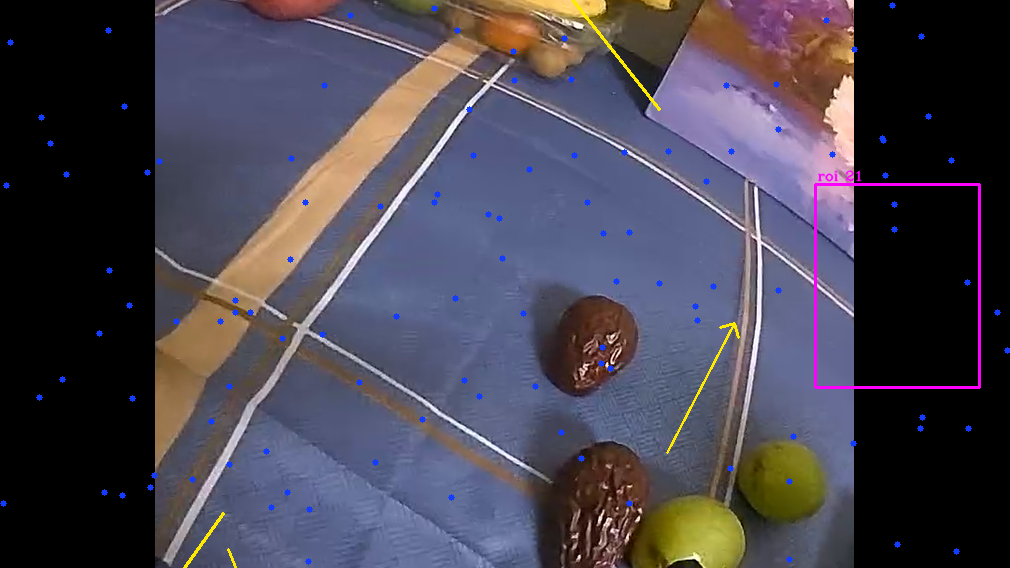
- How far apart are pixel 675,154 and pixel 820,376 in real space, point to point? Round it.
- about 18cm
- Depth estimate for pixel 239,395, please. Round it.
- about 19cm
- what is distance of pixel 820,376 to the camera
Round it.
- about 31cm
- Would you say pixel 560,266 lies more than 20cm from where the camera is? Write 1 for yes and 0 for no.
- 1
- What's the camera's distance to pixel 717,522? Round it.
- about 20cm
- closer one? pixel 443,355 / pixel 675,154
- pixel 443,355
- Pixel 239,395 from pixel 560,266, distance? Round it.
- about 16cm
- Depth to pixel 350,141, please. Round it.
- about 29cm
